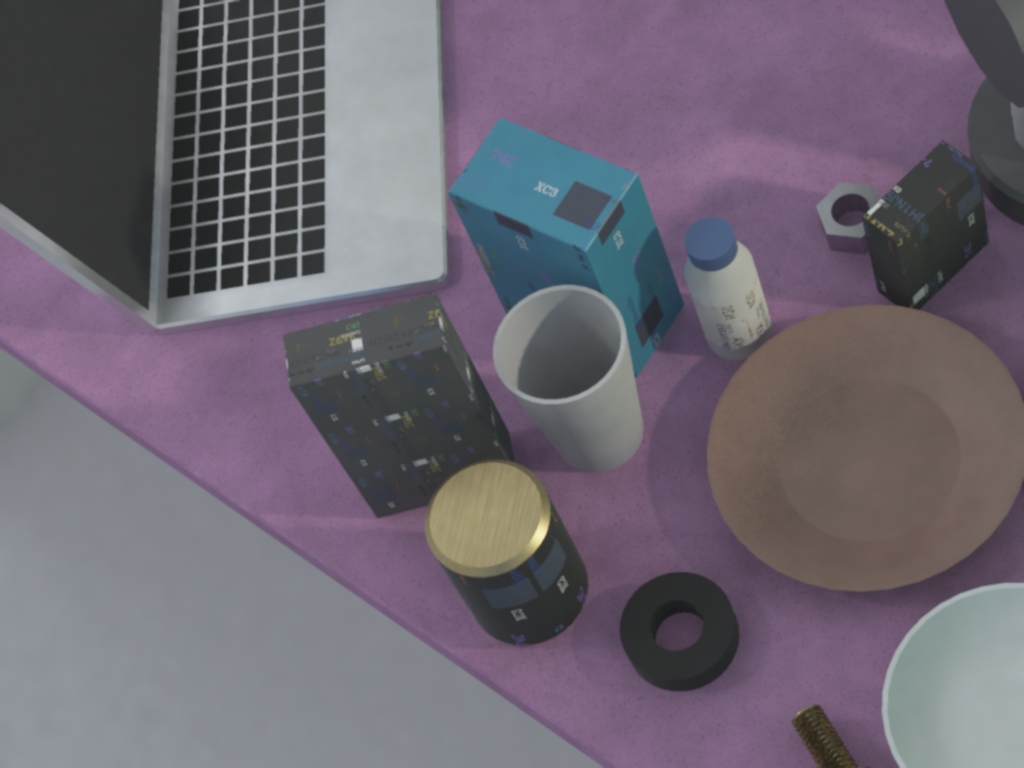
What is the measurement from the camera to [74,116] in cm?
158.2

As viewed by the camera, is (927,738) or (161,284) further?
(161,284)

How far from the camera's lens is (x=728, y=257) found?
1.41m

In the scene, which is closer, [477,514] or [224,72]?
[477,514]

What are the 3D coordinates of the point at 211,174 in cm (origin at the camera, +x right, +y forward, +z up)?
(-20.8, 164.9, 14.5)

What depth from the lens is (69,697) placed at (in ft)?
8.31

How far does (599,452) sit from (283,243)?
11.52 inches

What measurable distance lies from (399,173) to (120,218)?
0.621 feet

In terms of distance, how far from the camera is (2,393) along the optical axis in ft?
8.83

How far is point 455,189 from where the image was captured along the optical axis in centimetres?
141.8

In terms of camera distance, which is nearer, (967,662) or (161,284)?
(967,662)

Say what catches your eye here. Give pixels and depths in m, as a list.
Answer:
- can (507, 552): 1.343 m

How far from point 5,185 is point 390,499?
31.0cm

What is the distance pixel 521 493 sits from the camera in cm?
135.9

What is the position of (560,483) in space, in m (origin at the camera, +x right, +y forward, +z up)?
(0.030, 1.482, -0.062)

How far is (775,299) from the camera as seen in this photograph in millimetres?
1508

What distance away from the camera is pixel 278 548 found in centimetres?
255.9

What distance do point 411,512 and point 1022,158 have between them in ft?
1.44
